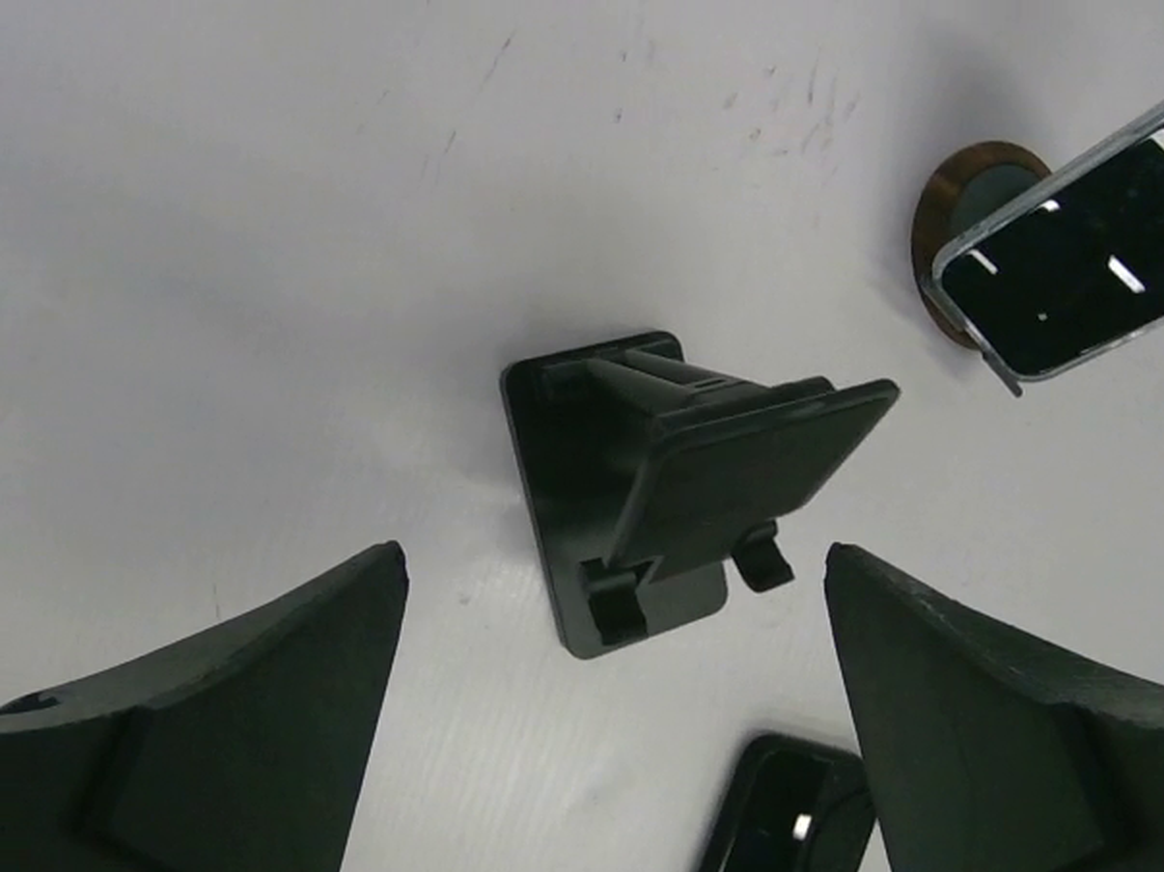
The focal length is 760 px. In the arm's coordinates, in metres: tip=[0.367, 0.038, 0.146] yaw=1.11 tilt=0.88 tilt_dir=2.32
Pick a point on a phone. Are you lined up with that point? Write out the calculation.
Phone: pixel (1112, 245)
Spot straight below the gripper: (473, 495)
Gap right in the picture ≈ 0.221 m
Gap up in the picture ≈ 0.091 m
Picture right, in the arm's axes = (cos(yaw), sin(yaw)) = (cos(1.11), sin(1.11)) = (0.445, 0.896)
Picture up, in the arm's axes = (-sin(yaw), cos(yaw)) = (-0.896, 0.445)
Move = gap right × picture right + gap up × picture up = 0.221 × (0.445, 0.896) + 0.091 × (-0.896, 0.445) = (0.017, 0.239) m
New position = tip + move = (0.367, 0.038) + (0.017, 0.239) = (0.384, 0.277) m
Length of the move = √(0.017² + 0.239²) = 0.240 m
Lined up (within 0.02 m)? 0.240 ≥ 0.02, so no
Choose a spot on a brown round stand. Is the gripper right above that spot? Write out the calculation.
Brown round stand: pixel (985, 174)
Spot straight below the gripper: (473, 495)
Gap right in the picture ≈ 0.223 m
Gap up in the picture ≈ 0.133 m
Picture right, in the arm's axes = (cos(yaw), sin(yaw)) = (cos(1.11), sin(1.11)) = (0.445, 0.896)
Picture up, in the arm's axes = (-sin(yaw), cos(yaw)) = (-0.896, 0.445)
Move = gap right × picture right + gap up × picture up = 0.223 × (0.445, 0.896) + 0.133 × (-0.896, 0.445) = (-0.020, 0.259) m
New position = tip + move = (0.367, 0.038) + (-0.020, 0.259) = (0.347, 0.297) m
Length of the move = √((-0.020)² + 0.259²) = 0.260 m
Lined up (within 0.02 m)? 0.260 ≥ 0.02, so no
